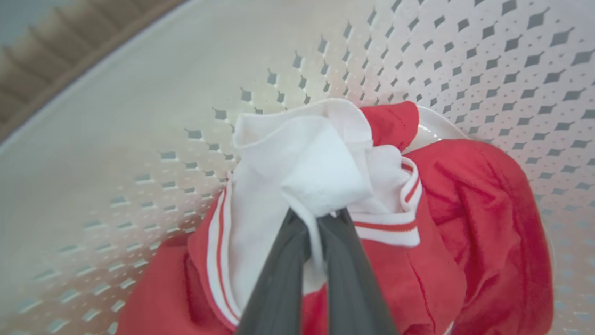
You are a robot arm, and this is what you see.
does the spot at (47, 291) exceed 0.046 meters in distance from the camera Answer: yes
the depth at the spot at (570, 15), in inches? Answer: about 3.6 inches
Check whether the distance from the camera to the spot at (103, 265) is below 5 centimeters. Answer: no
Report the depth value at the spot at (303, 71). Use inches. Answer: about 4.4 inches
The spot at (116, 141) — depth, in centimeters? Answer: about 7.9 centimeters
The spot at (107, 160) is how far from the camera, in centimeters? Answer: about 8.1 centimeters
